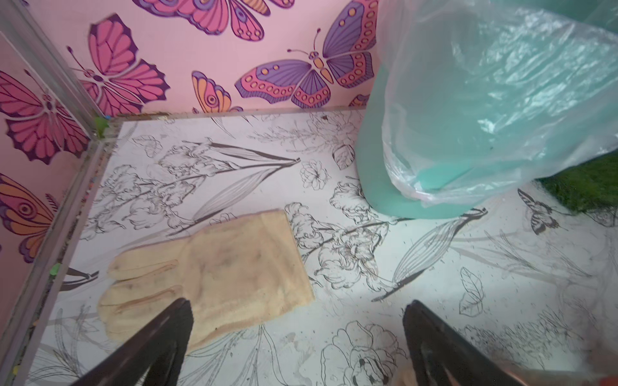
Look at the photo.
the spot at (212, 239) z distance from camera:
30.2 cm
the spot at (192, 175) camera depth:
37.3 cm
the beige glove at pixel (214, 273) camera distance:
28.0 cm
